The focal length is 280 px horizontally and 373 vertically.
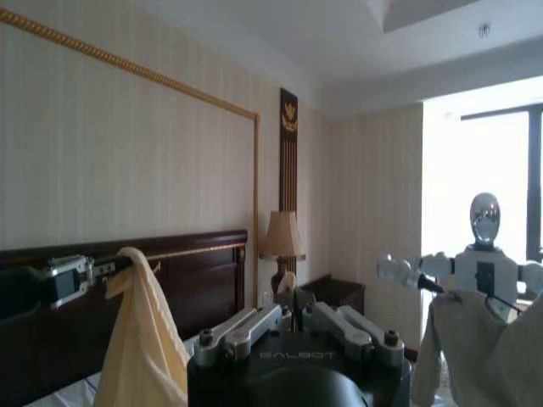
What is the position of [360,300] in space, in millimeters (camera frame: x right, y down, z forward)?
(1032, 845, 3341)

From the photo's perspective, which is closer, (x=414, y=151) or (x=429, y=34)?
(x=429, y=34)

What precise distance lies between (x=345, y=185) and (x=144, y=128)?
2667mm

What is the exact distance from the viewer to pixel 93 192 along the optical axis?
1.508 m

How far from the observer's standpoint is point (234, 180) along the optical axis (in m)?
2.369

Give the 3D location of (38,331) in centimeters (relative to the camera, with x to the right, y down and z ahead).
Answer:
(-110.8, 43.4, 128.1)

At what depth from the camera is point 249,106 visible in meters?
2.530

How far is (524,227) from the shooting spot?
3525 millimetres

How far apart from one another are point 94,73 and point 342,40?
2.018 meters

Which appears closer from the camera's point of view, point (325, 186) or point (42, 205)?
point (42, 205)

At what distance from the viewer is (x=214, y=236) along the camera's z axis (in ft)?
6.983

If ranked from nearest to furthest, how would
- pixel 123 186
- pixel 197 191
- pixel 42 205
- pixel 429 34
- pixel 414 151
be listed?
pixel 42 205 → pixel 123 186 → pixel 197 191 → pixel 429 34 → pixel 414 151

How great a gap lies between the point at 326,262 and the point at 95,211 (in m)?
2.860

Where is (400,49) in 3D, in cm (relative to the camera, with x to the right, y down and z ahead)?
(122.5, -115.5, 267.9)

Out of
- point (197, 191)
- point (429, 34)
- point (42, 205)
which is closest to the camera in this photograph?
point (42, 205)

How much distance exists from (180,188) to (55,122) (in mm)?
751

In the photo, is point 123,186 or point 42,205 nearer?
point 42,205

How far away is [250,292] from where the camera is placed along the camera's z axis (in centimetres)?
252.5

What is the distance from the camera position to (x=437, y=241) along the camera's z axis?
3714mm

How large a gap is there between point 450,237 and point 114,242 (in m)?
4.053

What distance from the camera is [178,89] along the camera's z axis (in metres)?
1.932

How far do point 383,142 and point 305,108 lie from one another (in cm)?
105.5

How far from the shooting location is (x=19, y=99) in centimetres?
126.6
